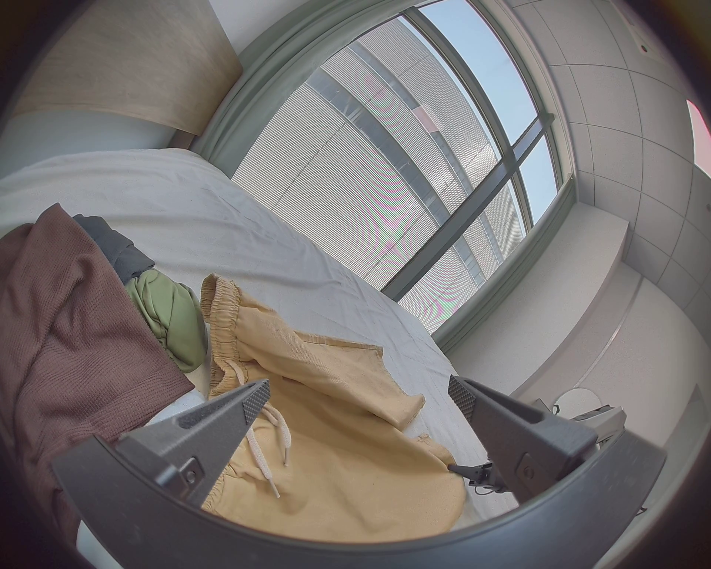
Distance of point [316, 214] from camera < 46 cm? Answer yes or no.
No.
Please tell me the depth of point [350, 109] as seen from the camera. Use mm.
Approx. 861 mm.
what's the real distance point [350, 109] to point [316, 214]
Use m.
Approx. 0.666 m.
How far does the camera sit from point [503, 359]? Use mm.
Approx. 1521 mm.
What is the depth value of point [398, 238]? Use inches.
Approx. 54.1 in.
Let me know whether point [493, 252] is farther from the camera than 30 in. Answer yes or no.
Yes.
